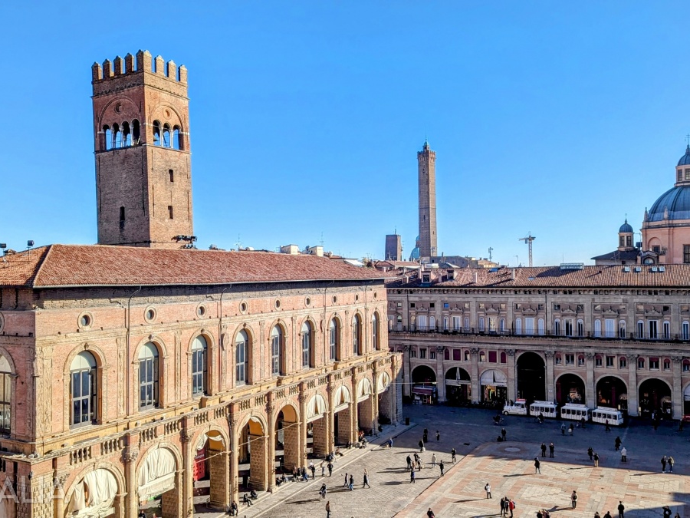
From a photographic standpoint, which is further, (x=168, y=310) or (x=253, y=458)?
(x=253, y=458)

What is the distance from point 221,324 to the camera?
3604 centimetres

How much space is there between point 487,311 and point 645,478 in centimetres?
2535

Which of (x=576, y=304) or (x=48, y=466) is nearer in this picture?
(x=48, y=466)

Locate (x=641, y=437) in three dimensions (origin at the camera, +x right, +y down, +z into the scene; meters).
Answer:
(23.49, 14.18, 52.25)

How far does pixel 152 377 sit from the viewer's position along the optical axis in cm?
3170

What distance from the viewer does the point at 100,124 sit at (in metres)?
45.7

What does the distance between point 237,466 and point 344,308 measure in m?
16.4

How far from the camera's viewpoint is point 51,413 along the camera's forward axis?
85.5 ft

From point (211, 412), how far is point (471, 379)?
122ft

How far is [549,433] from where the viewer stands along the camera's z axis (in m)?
54.4

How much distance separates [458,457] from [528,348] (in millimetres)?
19224

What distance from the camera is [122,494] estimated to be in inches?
1143

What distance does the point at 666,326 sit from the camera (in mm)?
58040

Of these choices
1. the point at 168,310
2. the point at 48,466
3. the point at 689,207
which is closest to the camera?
the point at 48,466

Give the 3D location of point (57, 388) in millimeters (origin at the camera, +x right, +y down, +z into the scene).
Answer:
(-11888, 5366, 26445)

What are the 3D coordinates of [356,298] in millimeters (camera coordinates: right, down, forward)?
(933, 3189, 51841)

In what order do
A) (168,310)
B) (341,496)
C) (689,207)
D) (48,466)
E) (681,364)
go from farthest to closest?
(689,207), (681,364), (341,496), (168,310), (48,466)

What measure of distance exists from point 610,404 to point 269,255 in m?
36.6

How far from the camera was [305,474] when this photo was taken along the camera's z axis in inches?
1633

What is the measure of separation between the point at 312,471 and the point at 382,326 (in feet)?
56.0

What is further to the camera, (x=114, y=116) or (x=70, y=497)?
(x=114, y=116)

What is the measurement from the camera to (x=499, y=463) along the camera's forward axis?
45.8 metres
